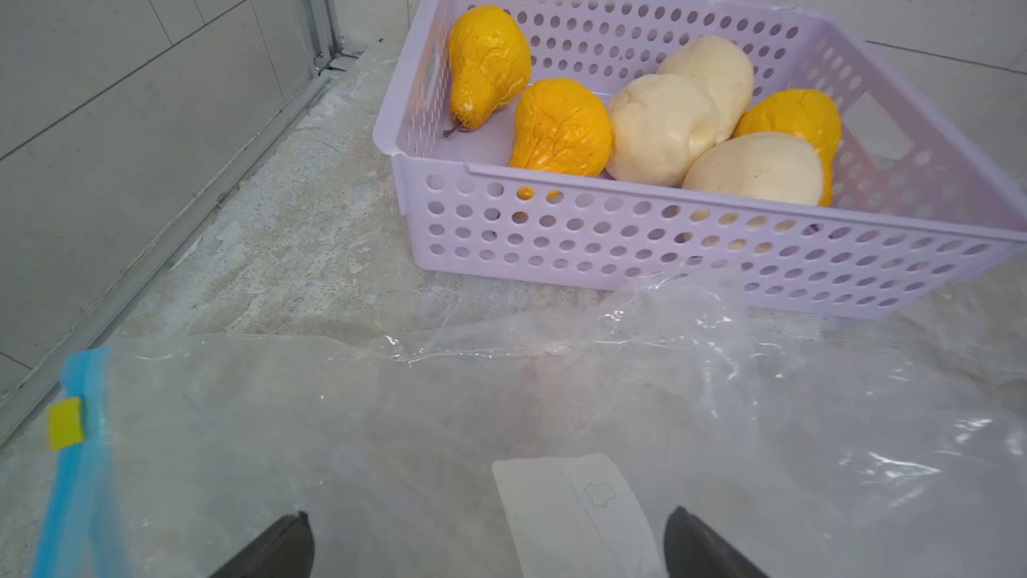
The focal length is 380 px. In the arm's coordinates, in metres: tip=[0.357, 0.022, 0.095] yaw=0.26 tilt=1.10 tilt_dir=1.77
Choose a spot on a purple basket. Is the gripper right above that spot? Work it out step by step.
Purple basket: at (598, 230)
Going straight down, the gripper lands at: (470, 558)
Error right in the picture: about 0.063 m
Error up in the picture: about 0.139 m
Picture right, in the arm's axes = (cos(yaw), sin(yaw)) = (cos(0.26), sin(0.26)) = (0.966, 0.257)
Picture up, in the arm's axes = (-sin(yaw), cos(yaw)) = (-0.257, 0.966)
Move = error right * picture right + error up * picture up = 0.063 * (0.966, 0.257) + 0.139 * (-0.257, 0.966) = (0.025, 0.150) m
New position = tip + move = (0.357, 0.022) + (0.025, 0.150) = (0.382, 0.172) m
Length of the move = sqrt(0.025^2 + 0.150^2) = 0.152 m
Lined up (within 0.02 m)? 0.152 >= 0.02, so no
